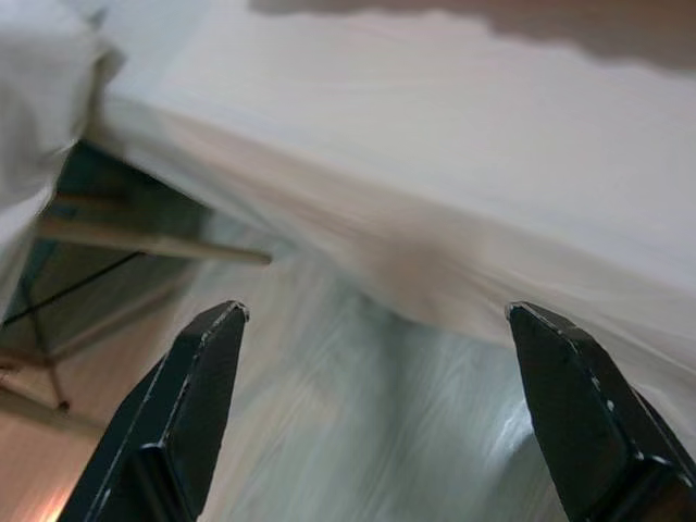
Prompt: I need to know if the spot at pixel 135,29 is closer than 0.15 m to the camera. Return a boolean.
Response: False

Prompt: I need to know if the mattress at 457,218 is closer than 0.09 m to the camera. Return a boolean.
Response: False

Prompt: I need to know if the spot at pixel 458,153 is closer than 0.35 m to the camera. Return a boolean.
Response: True

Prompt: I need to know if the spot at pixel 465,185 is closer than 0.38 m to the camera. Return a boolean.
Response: True

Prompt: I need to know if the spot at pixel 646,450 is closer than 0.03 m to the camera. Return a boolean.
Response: False

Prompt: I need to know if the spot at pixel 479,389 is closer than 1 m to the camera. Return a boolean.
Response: True

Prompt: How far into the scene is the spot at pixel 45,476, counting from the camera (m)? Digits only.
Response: 0.754

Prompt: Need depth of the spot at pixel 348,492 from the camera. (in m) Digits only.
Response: 0.585

